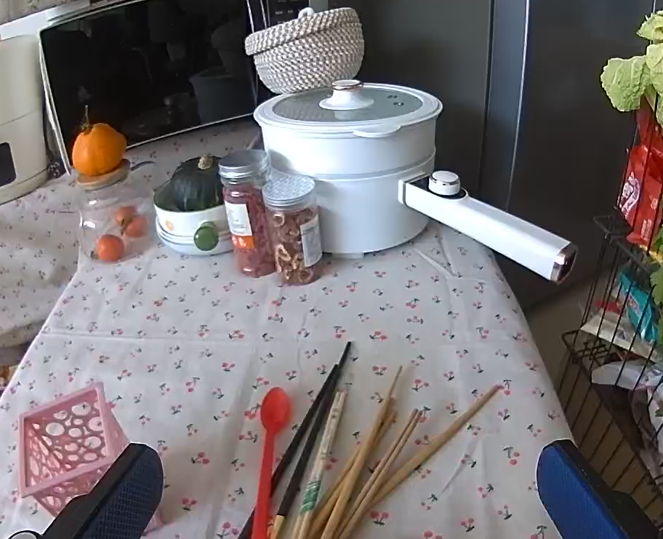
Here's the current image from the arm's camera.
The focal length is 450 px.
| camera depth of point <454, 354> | 424 millimetres. |
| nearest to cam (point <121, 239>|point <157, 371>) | Point <157, 371>. |
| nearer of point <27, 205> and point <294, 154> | Point <294, 154>. |
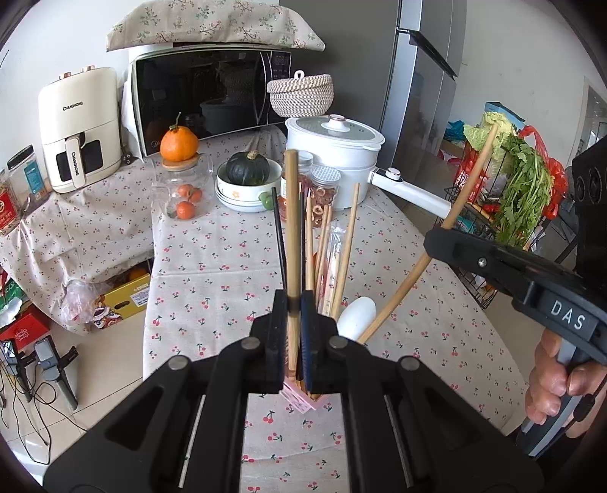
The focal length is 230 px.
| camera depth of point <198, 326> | 305 millimetres. |
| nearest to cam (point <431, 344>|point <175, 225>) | Point <431, 344>. |
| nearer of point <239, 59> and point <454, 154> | Point <239, 59>. |
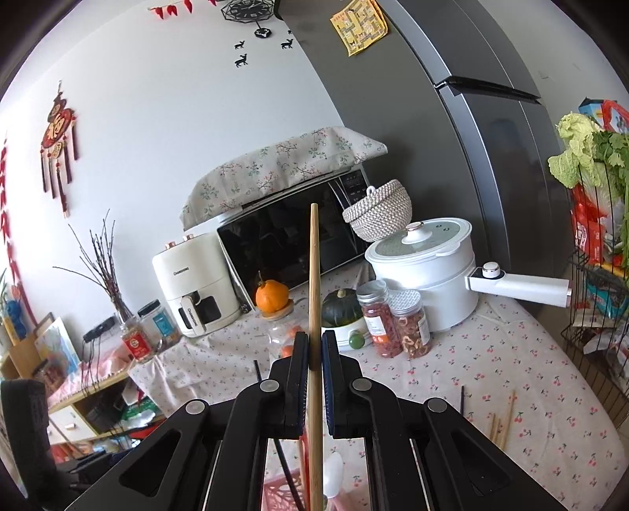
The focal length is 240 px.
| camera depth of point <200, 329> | 618 millimetres. |
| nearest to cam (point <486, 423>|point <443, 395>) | Point <486, 423>. |
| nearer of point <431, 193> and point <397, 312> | Point <397, 312>. |
